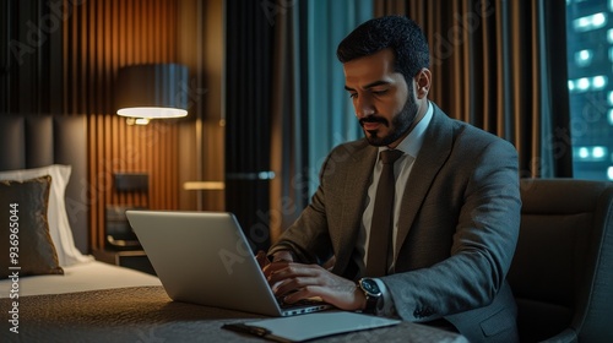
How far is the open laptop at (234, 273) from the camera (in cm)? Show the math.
Edges: (126, 212), (328, 306)
Physical span ≈ 40.3 cm
Span in the image = √((328 − 126)² + (306 − 212)²) = 223 px
Focal length ≈ 700 px
Depth = focal length × physical span / span in the image = 700 × 40.3 / 223 = 126.5 cm
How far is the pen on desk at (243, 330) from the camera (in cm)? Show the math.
Edges: (224, 324), (270, 334)
Physical span ≈ 7.1 cm
Span in the image = √((270 − 224)² + (334 − 324)²) = 47 px
Depth = focal length × physical span / span in the image = 700 × 7.1 / 47 = 105.7 cm
